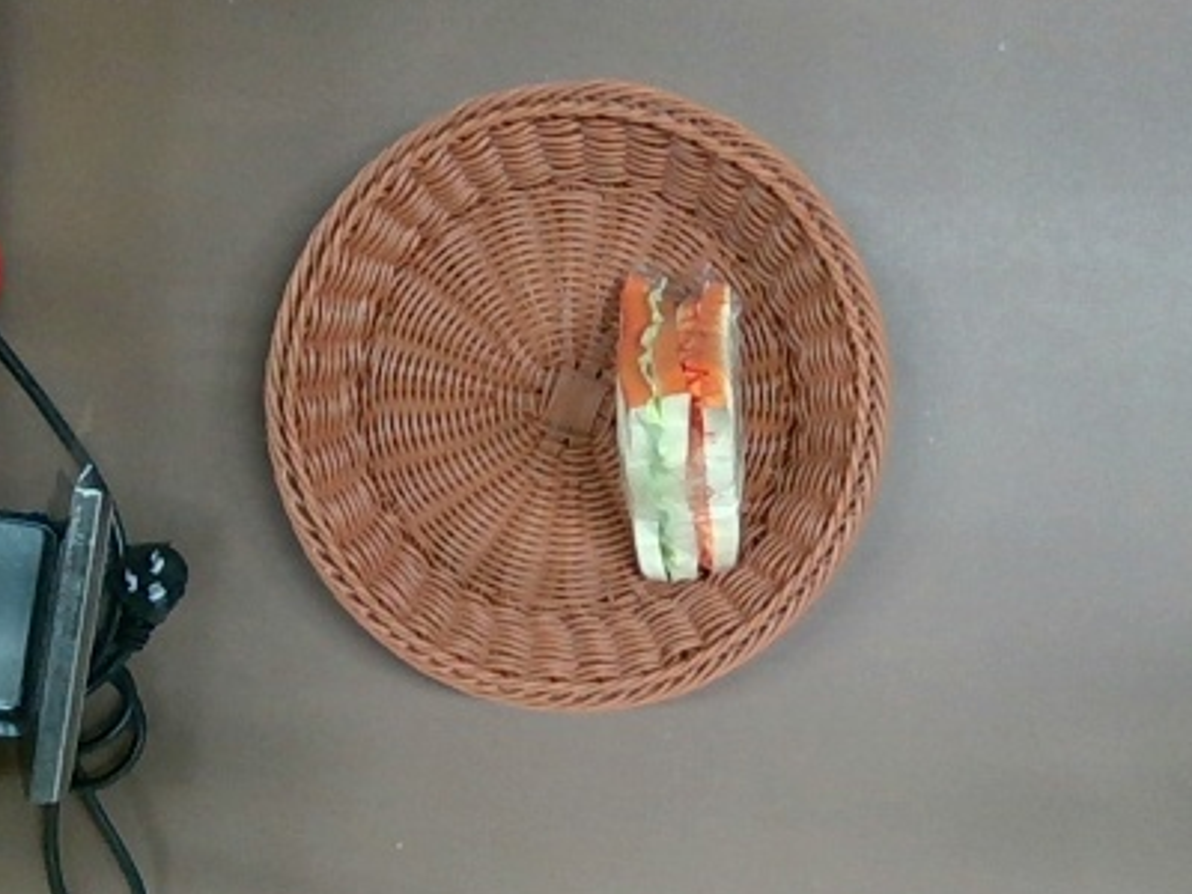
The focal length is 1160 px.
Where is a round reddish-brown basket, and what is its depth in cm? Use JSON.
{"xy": [493, 406], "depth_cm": 58.3}
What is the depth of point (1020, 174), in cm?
57.8
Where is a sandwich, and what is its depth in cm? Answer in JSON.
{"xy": [674, 421], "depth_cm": 48.8}
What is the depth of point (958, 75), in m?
0.571
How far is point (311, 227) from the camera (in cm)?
57.9
